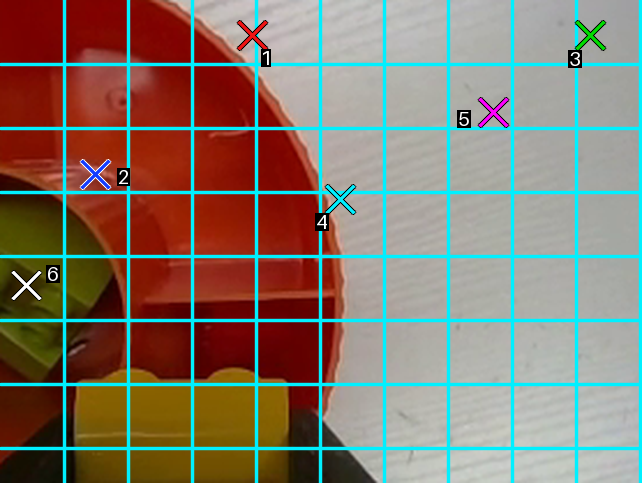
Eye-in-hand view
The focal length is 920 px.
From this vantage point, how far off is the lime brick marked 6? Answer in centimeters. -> Roughly 20.0 centimetres from the viewpoint.
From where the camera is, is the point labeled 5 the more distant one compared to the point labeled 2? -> yes
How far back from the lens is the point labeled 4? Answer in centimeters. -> The point labeled 4 sits about 29.3 centimetres away.
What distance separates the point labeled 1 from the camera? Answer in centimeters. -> Approximately 28.6 centimetres.
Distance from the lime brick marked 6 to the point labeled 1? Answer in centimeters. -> About 12.2 centimetres.
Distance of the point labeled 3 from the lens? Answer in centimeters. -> About 29.7 centimetres from the camera.
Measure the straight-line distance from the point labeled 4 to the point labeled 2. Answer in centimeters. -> Just about 10.4 centimetres.
